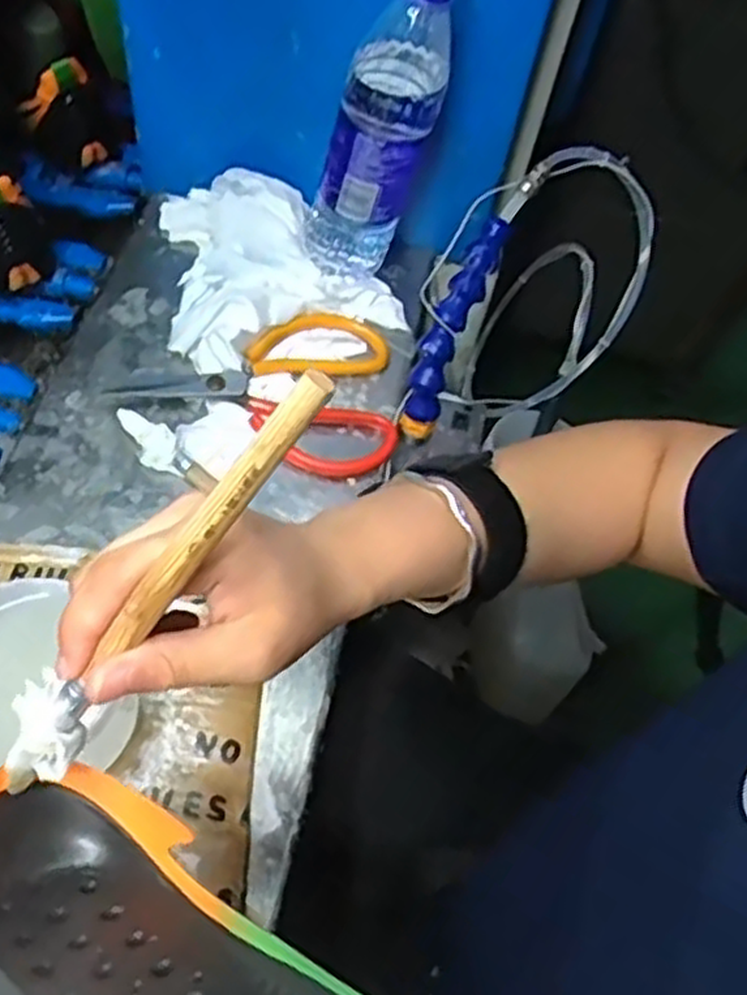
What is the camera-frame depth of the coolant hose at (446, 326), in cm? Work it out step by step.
Edges: (495, 214), (408, 437)
True size across the line of sight ≈ 15.8 cm
Size in the image = √((495 - 408)² + (437 - 214)²) = 239 px
Focal length ≈ 840 px
Depth = focal length · true size / size in the image = 840 · 15.8 / 239 = 55.5 cm
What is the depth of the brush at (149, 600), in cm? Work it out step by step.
Edges: (301, 376), (9, 792)
True size across the line of sight ≈ 15.7 cm
Size in the image = √((301 - 9)² + (792 - 376)²) = 508 px
Depth = focal length · true size / size in the image = 840 · 15.7 / 508 = 26.0 cm
